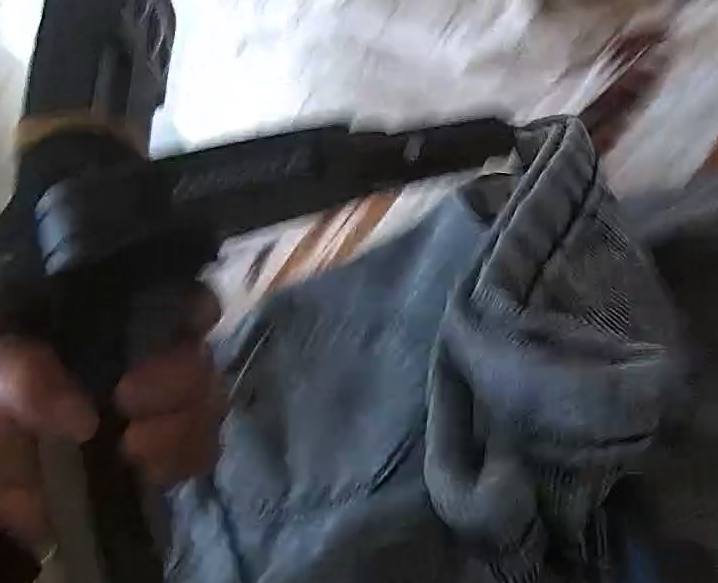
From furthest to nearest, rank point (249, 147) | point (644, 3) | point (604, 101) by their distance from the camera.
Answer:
point (644, 3) → point (604, 101) → point (249, 147)

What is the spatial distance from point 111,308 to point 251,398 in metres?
0.17

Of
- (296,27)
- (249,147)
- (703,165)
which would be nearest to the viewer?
(249,147)

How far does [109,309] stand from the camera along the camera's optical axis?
15.0 centimetres

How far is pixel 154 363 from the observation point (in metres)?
0.16

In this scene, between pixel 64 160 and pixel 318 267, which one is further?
pixel 318 267

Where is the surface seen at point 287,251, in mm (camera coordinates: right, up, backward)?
(-67, 37, -564)

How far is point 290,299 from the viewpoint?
351 millimetres

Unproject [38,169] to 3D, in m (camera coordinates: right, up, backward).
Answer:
(-0.093, 0.035, -0.156)

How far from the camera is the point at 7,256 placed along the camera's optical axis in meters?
0.14

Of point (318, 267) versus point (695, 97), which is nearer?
point (695, 97)

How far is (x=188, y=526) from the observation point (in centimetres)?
30.2

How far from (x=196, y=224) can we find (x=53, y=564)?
0.12 meters

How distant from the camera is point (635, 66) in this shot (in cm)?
33.9

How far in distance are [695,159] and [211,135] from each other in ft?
1.48

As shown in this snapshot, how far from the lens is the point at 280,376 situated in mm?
314

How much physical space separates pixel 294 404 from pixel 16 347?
168 mm

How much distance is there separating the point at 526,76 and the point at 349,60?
133 mm

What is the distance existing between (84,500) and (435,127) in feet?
0.53

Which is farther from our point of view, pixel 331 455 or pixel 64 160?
pixel 331 455

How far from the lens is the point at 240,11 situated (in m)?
0.54

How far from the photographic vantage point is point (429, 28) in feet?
1.34

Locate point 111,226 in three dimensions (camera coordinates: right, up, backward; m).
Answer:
(-0.062, 0.016, -0.142)
